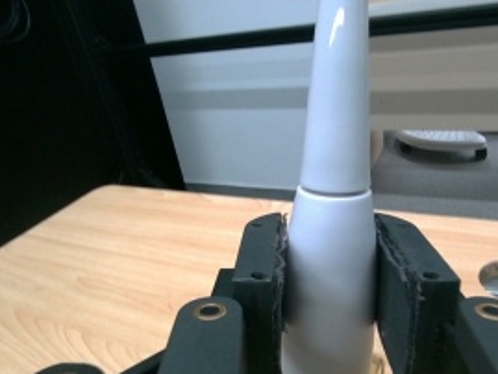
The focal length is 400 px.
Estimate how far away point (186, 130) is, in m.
1.62
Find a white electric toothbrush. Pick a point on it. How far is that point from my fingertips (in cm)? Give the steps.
Where the fingertips would meet: at (323, 245), depth ≈ 11.2 cm
White electric toothbrush: at (328, 311), depth ≈ 9.0 cm
Forward = object depth − fingertip depth = 9.0 − 11.2 = -2.2 cm
Right of the fingertips ≈ -0.1 cm
Down from the fingertips ≈ 1.4 cm
Straight-line distance = √(forward² + right² + down²) = √((-2.2)² + (-0.1)² + 1.4²) = 2.6 cm
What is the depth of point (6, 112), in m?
1.22
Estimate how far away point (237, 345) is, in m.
0.06
